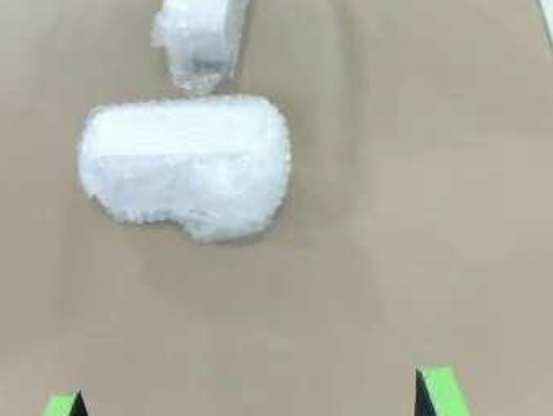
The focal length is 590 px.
the surface at (x=413, y=245) depth estimate: 460 millimeters
deeper object, the surface at (x=346, y=260) vs the surface at (x=136, y=79): the surface at (x=136, y=79)
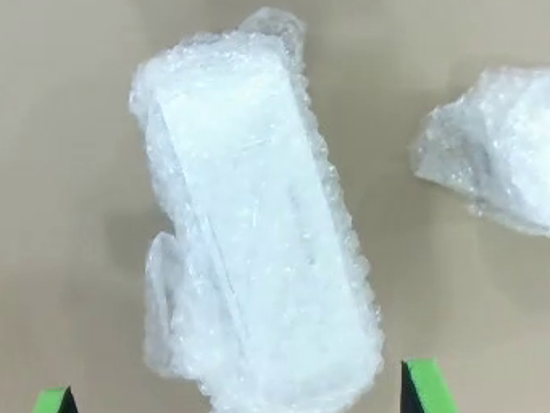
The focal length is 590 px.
the surface at (x=437, y=265) depth estimate: 294 millimeters
deeper object, the surface at (x=205, y=78) vs the surface at (x=136, y=354): the surface at (x=136, y=354)
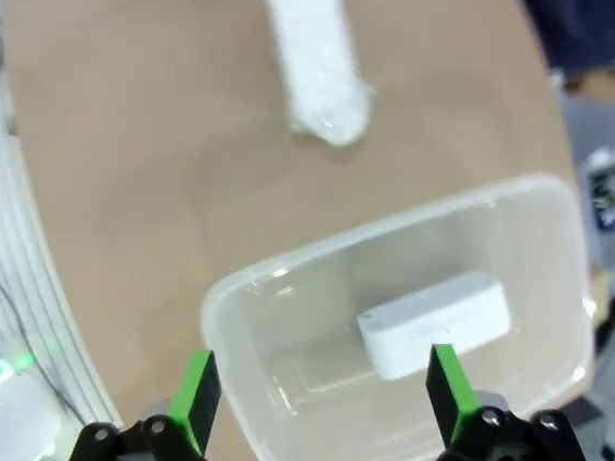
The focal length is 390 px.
the surface at (x=572, y=30) depth estimate: 418 millimeters
deeper object, the surface at (x=221, y=432) vs the surface at (x=17, y=232): the surface at (x=17, y=232)
